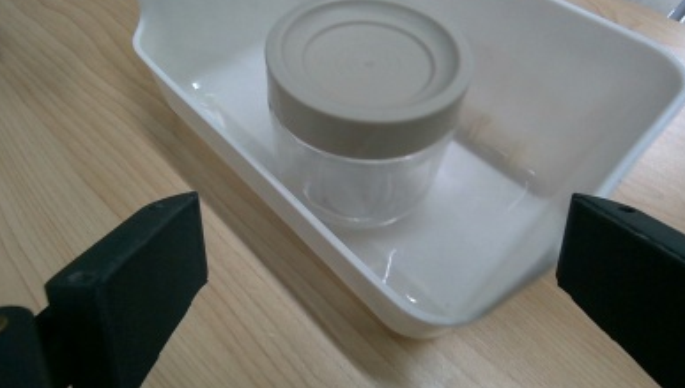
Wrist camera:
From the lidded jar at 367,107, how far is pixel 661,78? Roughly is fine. 12 centimetres.
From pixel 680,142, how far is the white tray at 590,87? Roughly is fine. 13 centimetres.
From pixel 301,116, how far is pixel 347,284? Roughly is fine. 8 centimetres.
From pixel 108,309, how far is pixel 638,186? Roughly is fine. 27 centimetres.
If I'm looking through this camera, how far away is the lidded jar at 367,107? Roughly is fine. 13 centimetres.
